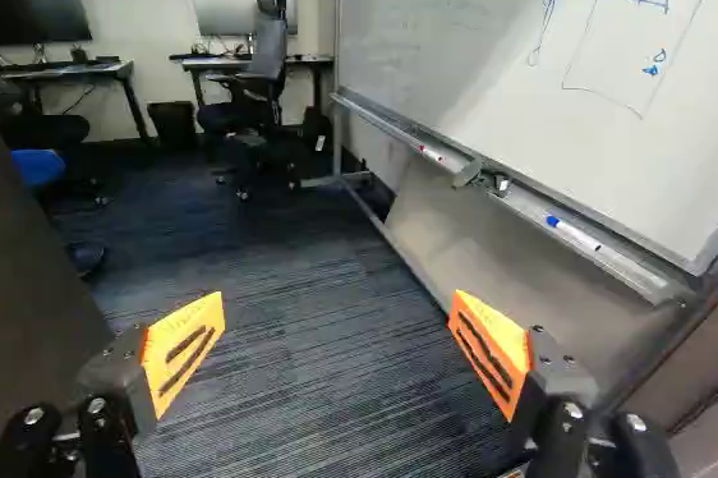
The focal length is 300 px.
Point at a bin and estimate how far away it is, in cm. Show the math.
Pixel: (173, 125)
Opposite edges: (169, 102), (174, 150)
Apparent size = √((174 - 169)² + (150 - 102)²) = 48 px
True size ≈ 42.7 cm
Depth = focal length × true size / apparent size = 300 × 42.7 / 48 = 266.9 cm
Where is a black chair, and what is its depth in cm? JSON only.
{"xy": [270, 47], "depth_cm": 195.1}
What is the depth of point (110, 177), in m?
2.423
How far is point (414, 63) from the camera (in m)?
1.132
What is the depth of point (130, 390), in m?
0.110
